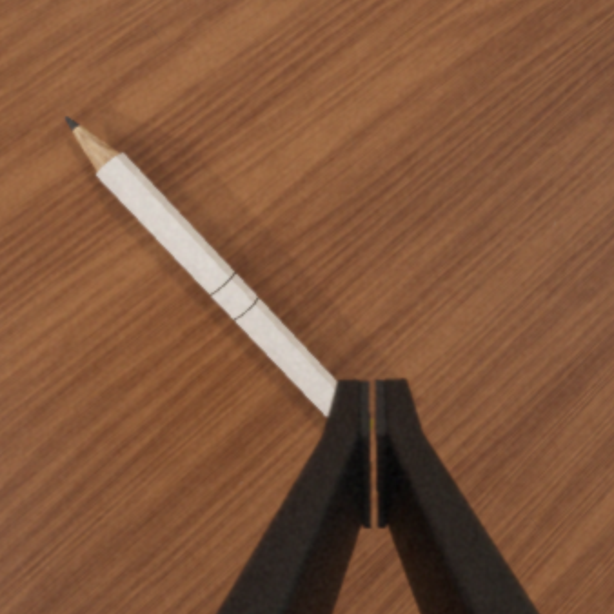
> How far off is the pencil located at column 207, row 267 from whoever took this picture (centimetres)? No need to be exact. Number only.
19
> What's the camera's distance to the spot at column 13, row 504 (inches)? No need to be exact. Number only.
8
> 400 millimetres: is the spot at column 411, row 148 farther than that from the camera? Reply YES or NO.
NO.
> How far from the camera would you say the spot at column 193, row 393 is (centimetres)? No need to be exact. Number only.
20
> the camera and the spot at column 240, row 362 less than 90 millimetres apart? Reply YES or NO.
NO.
